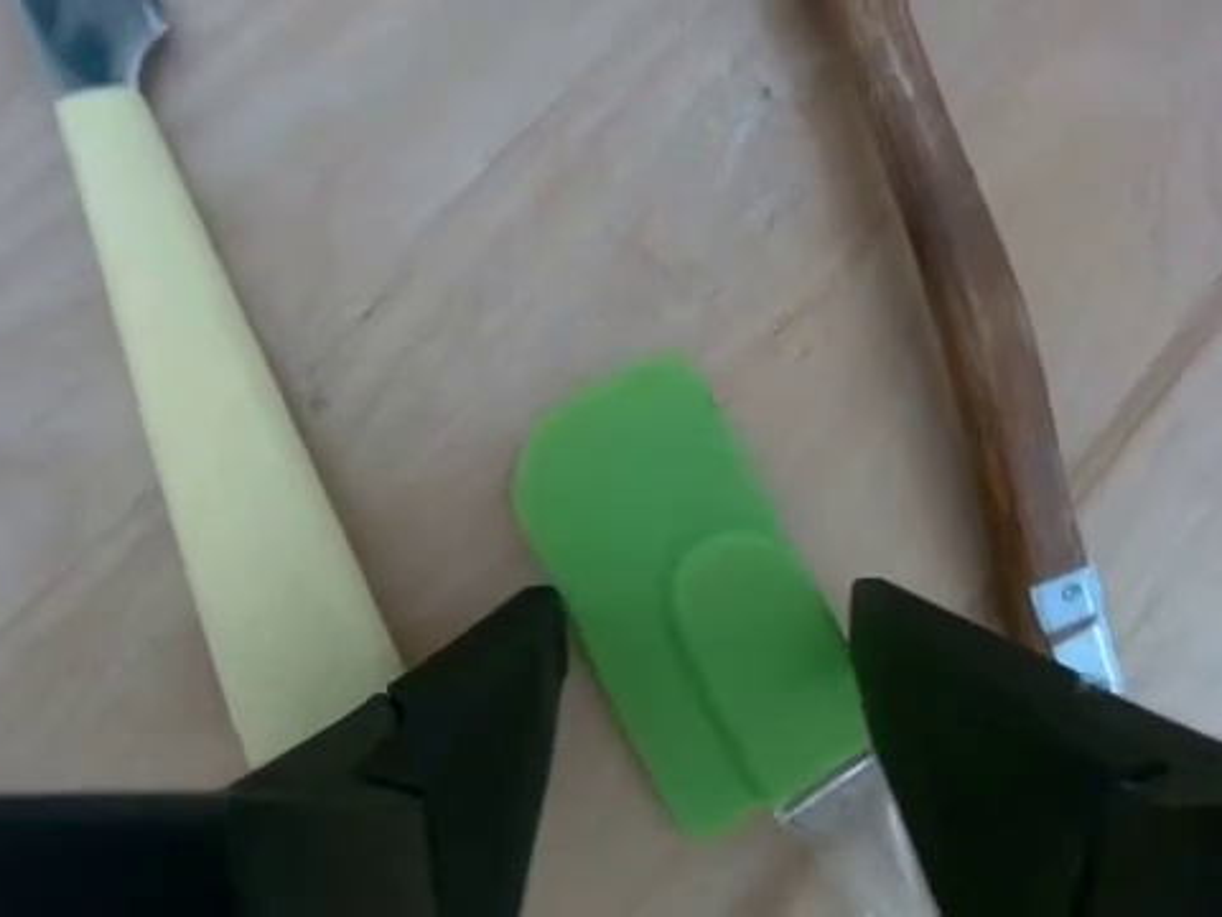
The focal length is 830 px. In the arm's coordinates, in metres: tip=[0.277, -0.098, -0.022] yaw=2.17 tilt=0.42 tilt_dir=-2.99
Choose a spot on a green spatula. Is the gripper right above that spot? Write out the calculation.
Green spatula: at (675, 615)
Spot straight below the gripper: (693, 611)
Error right in the picture ≈ -0.005 m
Error up in the picture ≈ 0.001 m
Picture right, in the arm's axes = (cos(yaw), sin(yaw)) = (cos(2.17), sin(2.17)) = (-0.564, 0.826)
Picture up, in the arm's axes = (-sin(yaw), cos(yaw)) = (-0.826, -0.564)
Move = error right * picture right + error up * picture up = -0.005 * (-0.564, 0.826) + 0.001 * (-0.826, -0.564) = (0.002, -0.005) m
Target = tip + move = (0.277, -0.098) + (0.002, -0.005) = (0.279, -0.103) m
Distance to move = sqrt(0.002^2 + (-0.005)^2) = 0.005 m
Lined up (within 0.02 m)? 0.005 < 0.02, so yes
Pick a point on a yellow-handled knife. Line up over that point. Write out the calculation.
Yellow-handled knife: at (217, 485)
Spot straight below the gripper: (693, 611)
Error right in the picture ≈ -0.056 m
Error up in the picture ≈ 0.017 m
Picture right, in the arm's axes = (cos(yaw), sin(yaw)) = (cos(2.17), sin(2.17)) = (-0.564, 0.826)
Picture up, in the arm's axes = (-sin(yaw), cos(yaw)) = (-0.826, -0.564)
Move = error right * picture right + error up * picture up = -0.056 * (-0.564, 0.826) + 0.017 * (-0.826, -0.564) = (0.018, -0.056) m
Target = tip + move = (0.277, -0.098) + (0.018, -0.056) = (0.295, -0.154) m
Distance to move = sqrt(0.018^2 + (-0.056)^2) = 0.059 m
Lined up already (within 0.02 m)? 0.059 >= 0.02, so no
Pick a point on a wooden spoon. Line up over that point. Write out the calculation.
Wooden spoon: at (958, 332)
Spot straight below the gripper: (693, 611)
Error right in the picture ≈ 0.031 m
Error up in the picture ≈ 0.035 m
Picture right, in the arm's axes = (cos(yaw), sin(yaw)) = (cos(2.17), sin(2.17)) = (-0.564, 0.826)
Picture up, in the arm's axes = (-sin(yaw), cos(yaw)) = (-0.826, -0.564)
Move = error right * picture right + error up * picture up = 0.031 * (-0.564, 0.826) + 0.035 * (-0.826, -0.564) = (-0.046, 0.006) m
Target = tip + move = (0.277, -0.098) + (-0.046, 0.006) = (0.231, -0.092) m
Distance to move = sqrt((-0.046)^2 + 0.006^2) = 0.046 m
Lined up already (within 0.02 m)? 0.046 >= 0.02, so no
